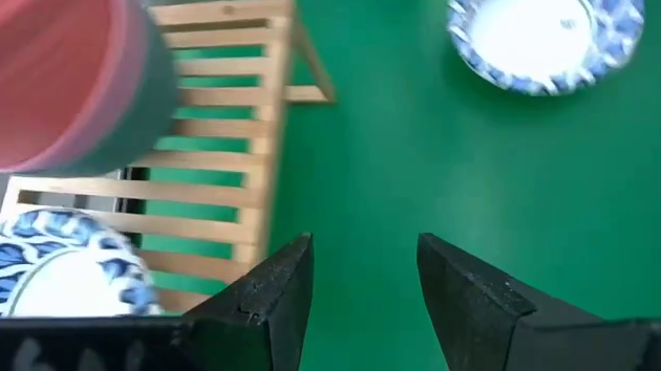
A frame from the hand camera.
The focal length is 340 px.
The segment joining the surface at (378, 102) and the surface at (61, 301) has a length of 14.5 inches.
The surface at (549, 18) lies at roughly 15.2 inches from the camera.
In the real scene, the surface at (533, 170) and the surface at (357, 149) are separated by 7.8 inches, point to point.
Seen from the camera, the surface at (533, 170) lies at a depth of 14.4 inches.
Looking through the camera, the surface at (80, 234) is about 9.2 inches away.
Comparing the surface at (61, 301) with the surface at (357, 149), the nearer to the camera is the surface at (61, 301).
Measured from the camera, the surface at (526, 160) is 14.5 inches away.
